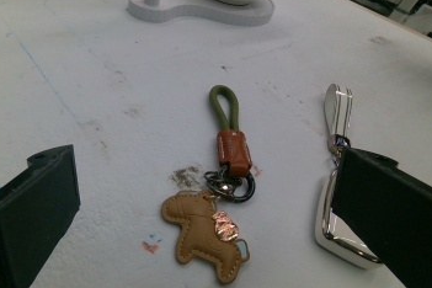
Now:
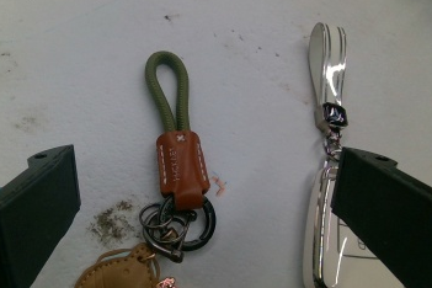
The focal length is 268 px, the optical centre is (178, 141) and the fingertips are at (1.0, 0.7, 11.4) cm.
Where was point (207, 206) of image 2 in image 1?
[250, 177]
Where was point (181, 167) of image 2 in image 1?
[234, 150]
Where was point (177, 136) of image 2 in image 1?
[232, 132]
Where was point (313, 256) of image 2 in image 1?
[322, 219]
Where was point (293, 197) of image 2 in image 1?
[309, 188]
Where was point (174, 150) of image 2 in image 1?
[230, 139]
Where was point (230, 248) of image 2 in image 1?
[264, 208]
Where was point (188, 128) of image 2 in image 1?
[238, 130]
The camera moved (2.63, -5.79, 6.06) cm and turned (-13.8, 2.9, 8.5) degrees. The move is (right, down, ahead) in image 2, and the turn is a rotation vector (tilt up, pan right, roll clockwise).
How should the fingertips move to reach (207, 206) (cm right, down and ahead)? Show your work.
Match in image 1: (250, 177)
Lens distortion: small
Corrected for the turn = (250, 177) rotated by (13.8, -2.9, -8.5) degrees = (235, 102)
Disparity in y = 102 - 206 = -104 px
Pixels from centre = 102 - 141 = -39 px
Depth = (focal length * move down - pixels from centre * move ahead) / disparity = (268 * (-5.79) - (-39) * 6.06) / (-104) = (-1551.72 - (-236.34)) / (-104) = -1315.38 / (-104) = 12.6 cm
Right of the camera = (x - centre x) * depth / focal length = (207 - 178) * 12.6 / 268 = 1.4 cm
Down from the camera = (y - centre y) * depth / focal length = (206 - 141) * 12.6 / 268 = 3.1 cm
From the fingertips = (right, down, depth) - fingertips = (1.4, 3.1, 12.6) - (1.0, 0.7, 11.4) = (0.4, 2.4, 1.2) cm
Between the fingers? no
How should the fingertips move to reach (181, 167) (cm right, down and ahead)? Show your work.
Match in image 1: (234, 150)
Lens distortion: small
Corrected for the turn = (234, 150) rotated by (13.8, -2.9, -8.5) degrees = (217, 77)
Disparity in y = 77 - 167 = -90 px
Pixels from centre = 77 - 141 = -64 px
Depth = (focal length * move down - pixels from centre * move ahead) / disparity = (268 * (-5.79) - (-64) * 6.06) / (-90) = (-1551.72 - (-387.84)) / (-90) = -1163.88 / (-90) = 12.9 cm
Right of the camera = (x - centre x) * depth / focal length = (181 - 178) * 12.9 / 268 = 0.1 cm
Down from the camera = (y - centre y) * depth / focal length = (167 - 141) * 12.9 / 268 = 1.3 cm
From the fingertips = (right, down, depth) - fingertips = (0.1, 1.3, 12.9) - (1.0, 0.7, 11.4) = (-0.9, 0.6, 1.5) cm
Between the fingers? maybe
